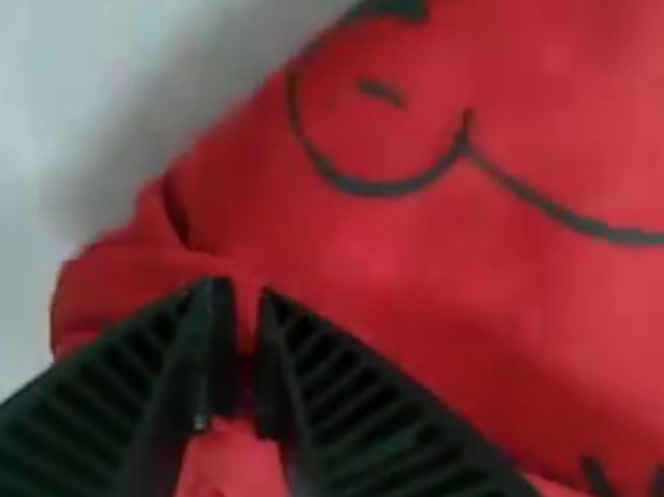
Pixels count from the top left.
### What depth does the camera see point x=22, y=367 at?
16.7 cm

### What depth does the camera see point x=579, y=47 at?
15.1 cm

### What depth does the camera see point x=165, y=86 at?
16.0 cm

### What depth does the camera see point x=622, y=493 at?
16.4 cm

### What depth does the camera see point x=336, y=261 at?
15.6 cm

